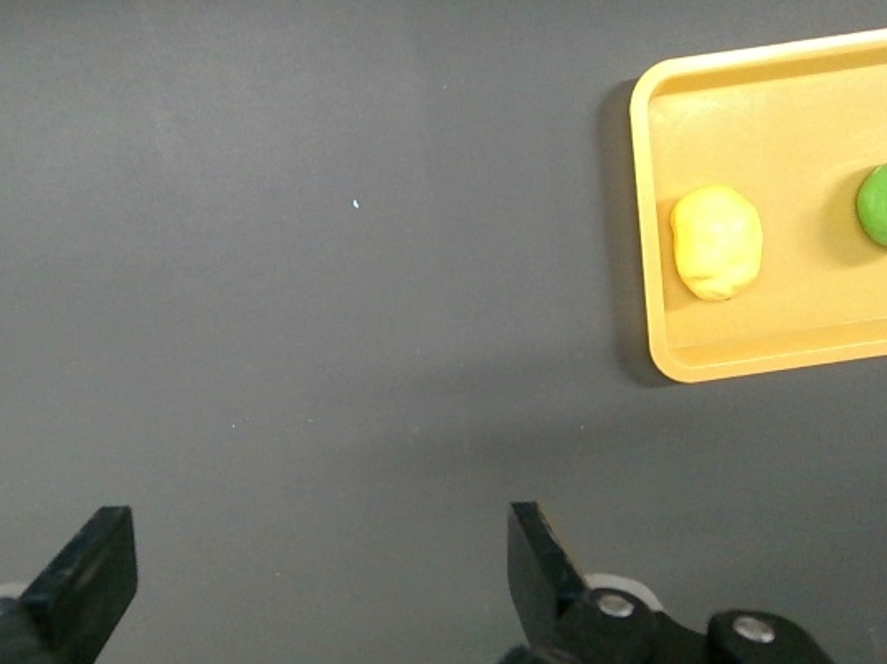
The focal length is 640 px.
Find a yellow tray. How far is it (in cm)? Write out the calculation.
Location: (782, 123)
Edge pixels: (756, 48), (782, 369)
Size in the image = sqrt((782 - 756)^2 + (369 - 48)^2) = 322 px
Real size ≈ 26.2 cm
Distance from the camera = focal length * real size / size in the image = 640 * 26.2 / 322 = 52.1 cm
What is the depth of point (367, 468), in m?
0.570
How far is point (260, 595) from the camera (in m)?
0.584
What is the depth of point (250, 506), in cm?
57.3
